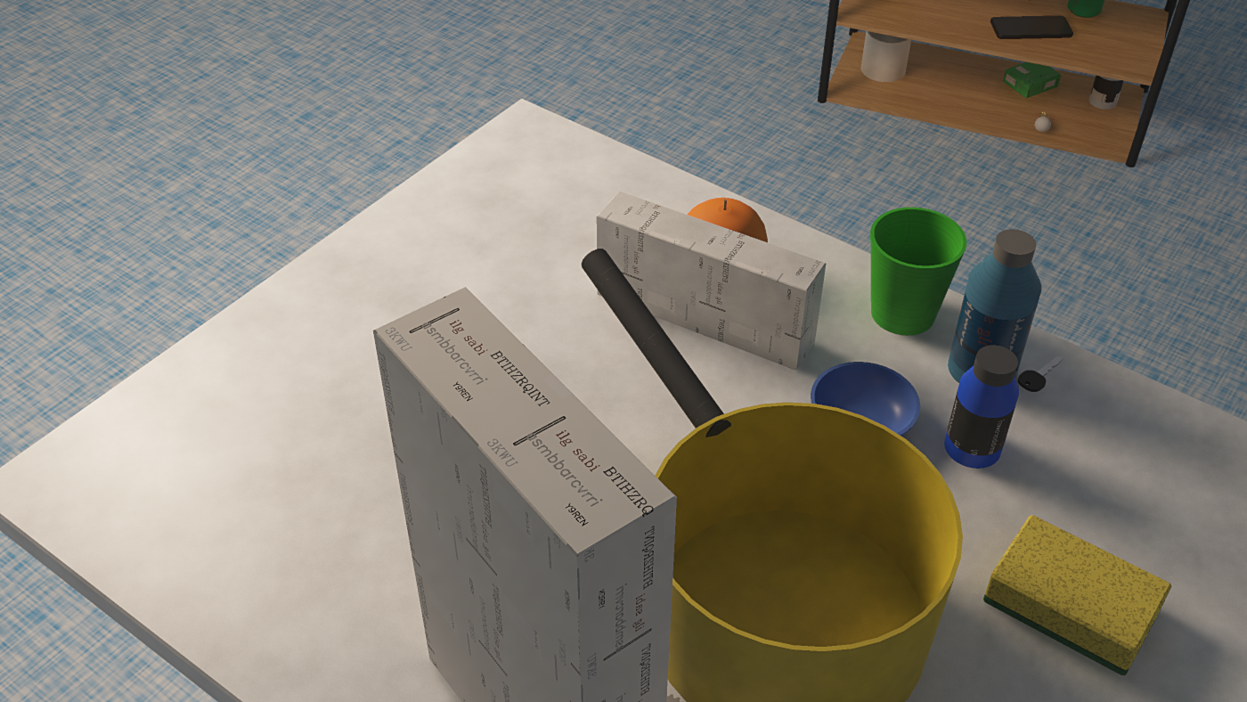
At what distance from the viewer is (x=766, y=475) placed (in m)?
0.98

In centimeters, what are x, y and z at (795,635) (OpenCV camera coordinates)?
(11.8, 19.5, 93.1)

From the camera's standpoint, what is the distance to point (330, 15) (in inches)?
113.53

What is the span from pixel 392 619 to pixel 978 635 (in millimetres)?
406

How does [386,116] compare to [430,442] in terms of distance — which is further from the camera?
[386,116]

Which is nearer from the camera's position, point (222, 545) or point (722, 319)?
point (222, 545)

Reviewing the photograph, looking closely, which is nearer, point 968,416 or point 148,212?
point 968,416

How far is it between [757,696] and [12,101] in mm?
2325

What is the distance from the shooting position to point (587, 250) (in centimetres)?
122.6

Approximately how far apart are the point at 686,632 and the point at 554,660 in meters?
0.17

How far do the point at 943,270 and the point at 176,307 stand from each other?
1512 mm

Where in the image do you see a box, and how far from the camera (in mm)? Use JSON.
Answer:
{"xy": [715, 279], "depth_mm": 1098}

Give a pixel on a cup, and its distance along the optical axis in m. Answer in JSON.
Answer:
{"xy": [908, 286], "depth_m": 1.100}

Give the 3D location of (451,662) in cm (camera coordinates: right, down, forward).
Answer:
(-11.1, 20.1, 87.4)

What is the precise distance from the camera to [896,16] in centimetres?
254.9

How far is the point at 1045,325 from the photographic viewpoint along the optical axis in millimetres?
2209

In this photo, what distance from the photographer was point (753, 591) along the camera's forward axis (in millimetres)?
956

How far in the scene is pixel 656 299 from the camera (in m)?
1.15

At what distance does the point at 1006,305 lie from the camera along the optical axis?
103.5 centimetres
